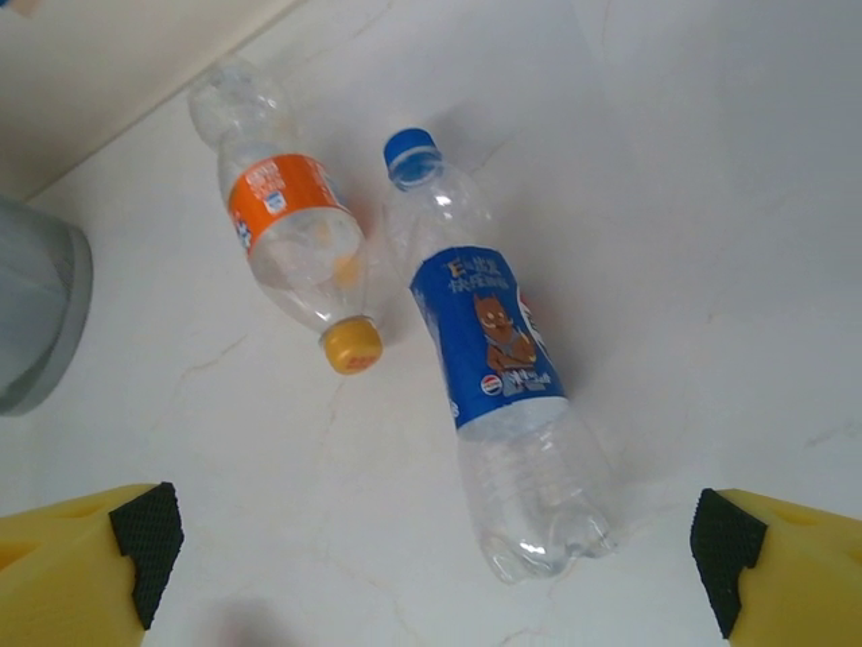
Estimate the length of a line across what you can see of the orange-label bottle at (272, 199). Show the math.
Physical size ≈ 6.2 cm
Endpoints: (232, 217), (327, 177)
Apparent size = √((327 - 232)² + (217 - 177)²) = 103 px
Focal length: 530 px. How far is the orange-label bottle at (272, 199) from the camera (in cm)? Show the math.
Depth = focal length × physical size / apparent size = 530 × 6.2 / 103 = 31.9 cm
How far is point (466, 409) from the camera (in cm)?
21.3
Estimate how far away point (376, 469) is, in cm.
30.3
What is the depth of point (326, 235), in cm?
30.0
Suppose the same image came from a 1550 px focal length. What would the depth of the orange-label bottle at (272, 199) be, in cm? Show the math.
Depth = focal length × physical size / apparent size = 1550 × 6.2 / 103 = 93.3 cm
